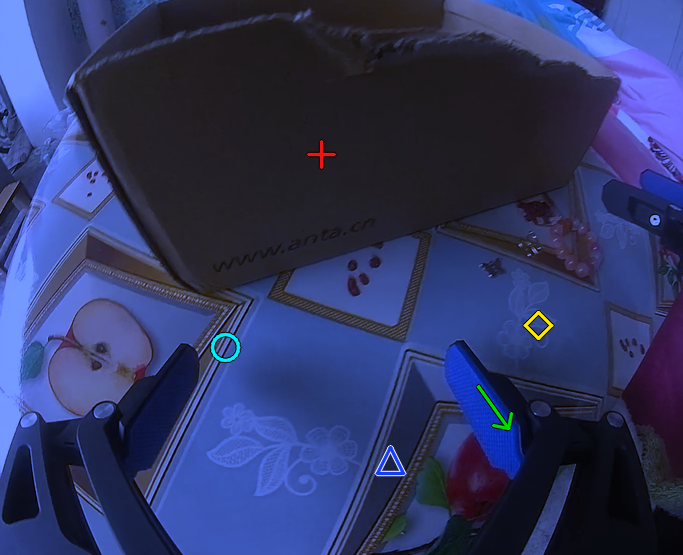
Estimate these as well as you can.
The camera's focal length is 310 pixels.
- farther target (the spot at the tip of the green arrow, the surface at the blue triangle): surface at the blue triangle
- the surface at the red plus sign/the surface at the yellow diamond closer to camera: surface at the red plus sign
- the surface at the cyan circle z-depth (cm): 12.9
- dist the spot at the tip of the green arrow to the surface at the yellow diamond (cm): 10.3
